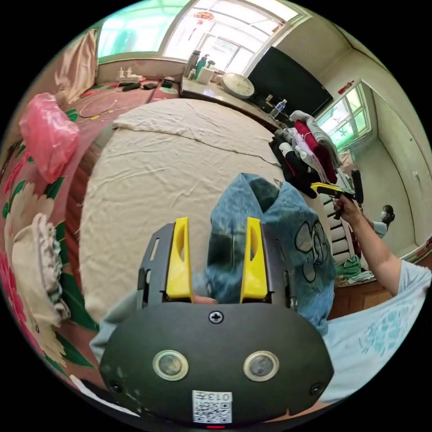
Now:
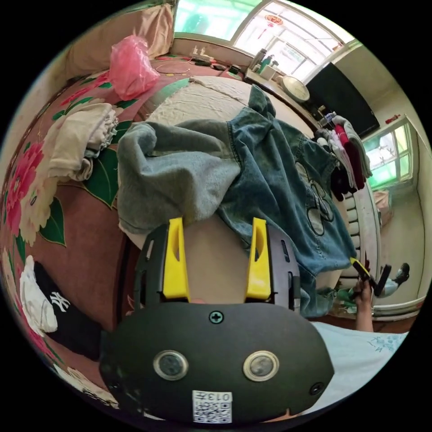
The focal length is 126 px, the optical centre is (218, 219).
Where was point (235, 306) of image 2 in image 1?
on the gripper
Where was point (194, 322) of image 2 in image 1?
on the gripper
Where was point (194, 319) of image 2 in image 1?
on the gripper
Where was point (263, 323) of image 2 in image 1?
on the gripper
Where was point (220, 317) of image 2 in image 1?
on the gripper
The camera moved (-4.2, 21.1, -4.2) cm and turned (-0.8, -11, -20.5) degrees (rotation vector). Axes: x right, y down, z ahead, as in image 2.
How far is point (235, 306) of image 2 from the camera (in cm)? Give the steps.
Match in image 1: it moves with the camera, so can't triangulate
Estimated depth ≈ 4.9 cm
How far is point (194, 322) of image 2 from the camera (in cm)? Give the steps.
Match in image 1: it moves with the camera, so can't triangulate
Estimated depth ≈ 4.3 cm
